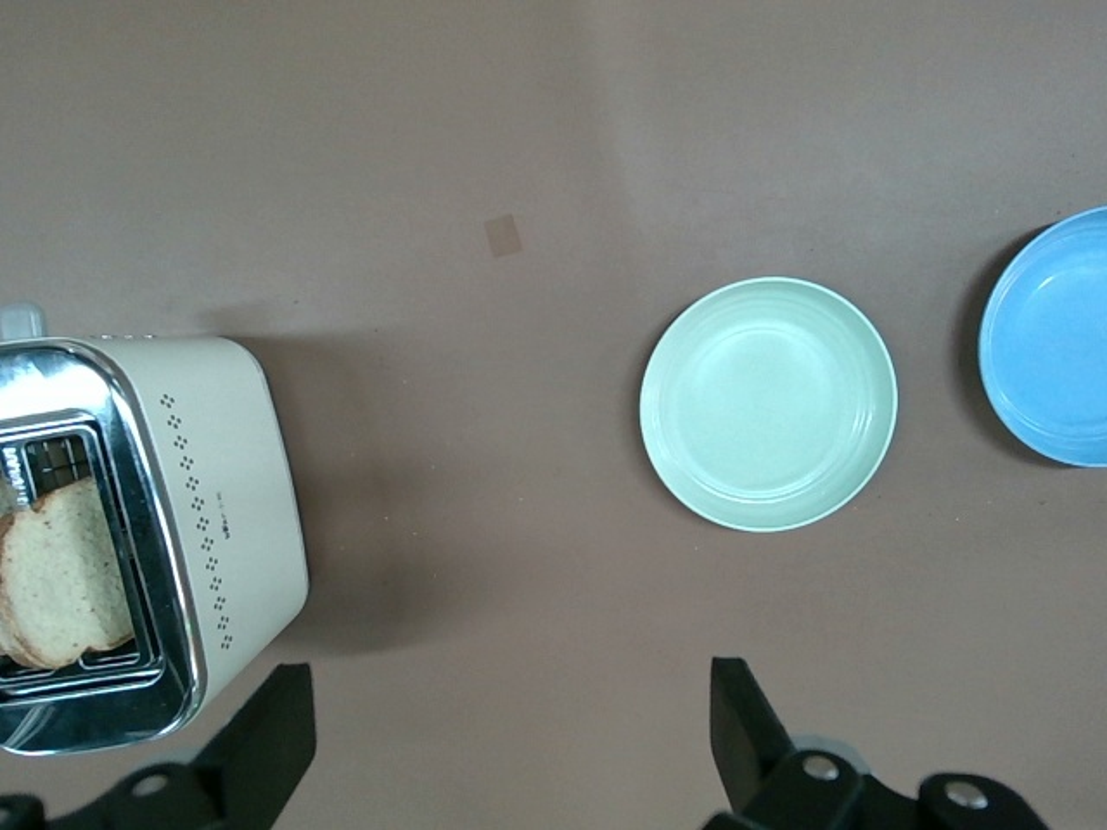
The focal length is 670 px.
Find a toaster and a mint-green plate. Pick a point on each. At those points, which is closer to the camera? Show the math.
Toaster: at (227, 502), depth ~ 44.7 cm
Mint-green plate: at (770, 403), depth ~ 53.6 cm
Compare the depths: 44.7 < 53.6
Closer: toaster
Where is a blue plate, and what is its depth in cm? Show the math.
Pixel: (1055, 338)
Edges: (1042, 232), (1042, 455)
Apparent size = 455 - 232 = 223 px
Real size ~ 17.0 cm
Depth = focal length * real size / apparent size = 670 * 17.0 / 223 = 51.1 cm
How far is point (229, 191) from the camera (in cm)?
53.2
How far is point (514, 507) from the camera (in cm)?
56.2
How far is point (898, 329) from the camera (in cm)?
53.0
